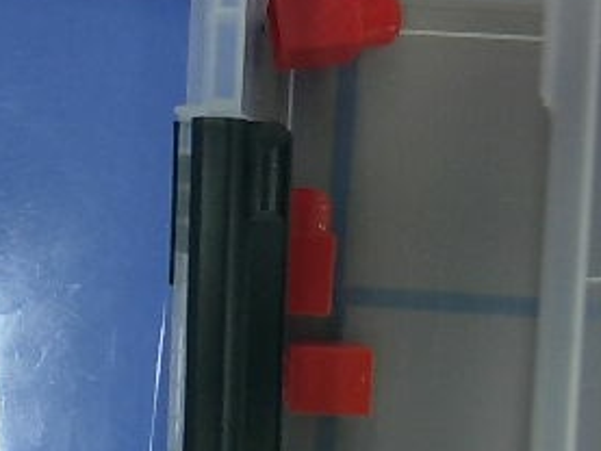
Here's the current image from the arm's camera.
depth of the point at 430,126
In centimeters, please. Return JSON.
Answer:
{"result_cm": 47.7}
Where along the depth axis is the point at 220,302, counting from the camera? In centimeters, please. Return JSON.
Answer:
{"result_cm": 30.4}
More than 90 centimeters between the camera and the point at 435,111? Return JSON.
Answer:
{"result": false}
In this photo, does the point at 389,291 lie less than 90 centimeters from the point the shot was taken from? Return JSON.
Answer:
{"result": true}
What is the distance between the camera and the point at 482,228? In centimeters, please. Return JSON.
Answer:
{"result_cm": 48.0}
